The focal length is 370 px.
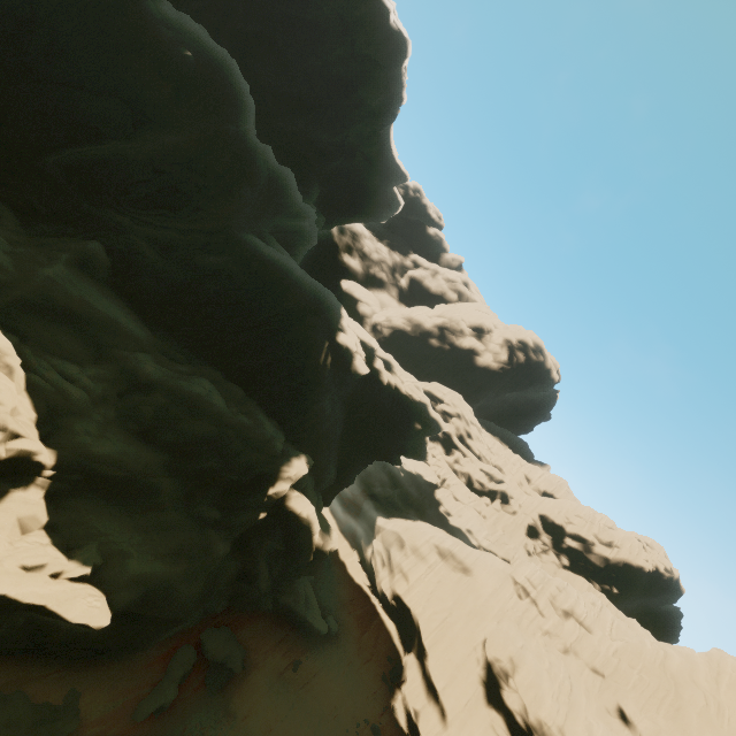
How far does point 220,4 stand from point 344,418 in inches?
1405

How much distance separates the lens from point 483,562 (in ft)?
125

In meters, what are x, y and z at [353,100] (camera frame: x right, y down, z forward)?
(-1.53, -28.49, 39.22)

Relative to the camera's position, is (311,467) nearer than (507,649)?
Yes

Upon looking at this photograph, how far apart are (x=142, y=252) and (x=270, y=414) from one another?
1269cm

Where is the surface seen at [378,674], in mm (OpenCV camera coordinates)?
(892, 25036, 30062)

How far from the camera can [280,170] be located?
26.3m

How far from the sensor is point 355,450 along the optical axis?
34.1 meters

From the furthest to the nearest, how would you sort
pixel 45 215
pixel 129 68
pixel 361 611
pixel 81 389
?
pixel 361 611, pixel 45 215, pixel 129 68, pixel 81 389

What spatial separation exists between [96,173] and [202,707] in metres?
28.9

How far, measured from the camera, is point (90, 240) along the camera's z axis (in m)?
19.2

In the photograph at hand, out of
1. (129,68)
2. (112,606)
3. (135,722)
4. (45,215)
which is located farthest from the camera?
(45,215)

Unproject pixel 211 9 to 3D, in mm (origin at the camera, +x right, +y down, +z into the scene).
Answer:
(-12850, -29325, 30125)

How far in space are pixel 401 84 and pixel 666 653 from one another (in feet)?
204

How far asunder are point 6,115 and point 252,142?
11.5m

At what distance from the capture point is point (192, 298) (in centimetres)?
2303

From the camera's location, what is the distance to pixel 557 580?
120 feet

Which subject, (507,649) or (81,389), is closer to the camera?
(81,389)

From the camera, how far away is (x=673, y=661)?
97.3ft

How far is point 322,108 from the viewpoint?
38.8m

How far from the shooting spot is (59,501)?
12.2 m

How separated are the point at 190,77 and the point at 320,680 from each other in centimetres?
3853

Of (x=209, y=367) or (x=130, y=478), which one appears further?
(x=209, y=367)
